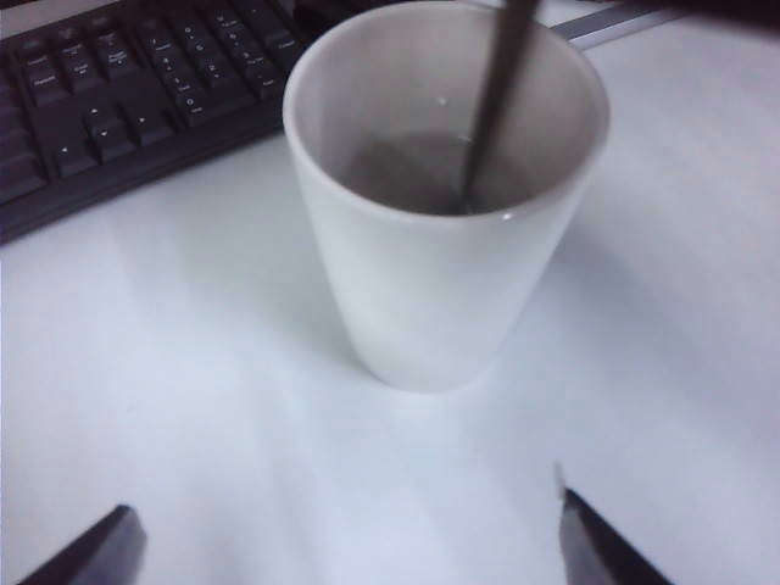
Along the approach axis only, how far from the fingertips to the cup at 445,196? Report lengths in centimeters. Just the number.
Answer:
12.6
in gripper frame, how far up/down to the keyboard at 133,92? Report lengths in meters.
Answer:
0.033 up
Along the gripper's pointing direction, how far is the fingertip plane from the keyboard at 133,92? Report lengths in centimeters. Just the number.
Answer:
22.8
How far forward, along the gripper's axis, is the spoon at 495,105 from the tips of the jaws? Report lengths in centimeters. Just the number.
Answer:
10.8
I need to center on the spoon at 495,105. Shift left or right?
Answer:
right
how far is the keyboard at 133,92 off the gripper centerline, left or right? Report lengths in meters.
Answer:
0.127 left
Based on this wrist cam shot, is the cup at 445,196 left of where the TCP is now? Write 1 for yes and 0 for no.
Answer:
0
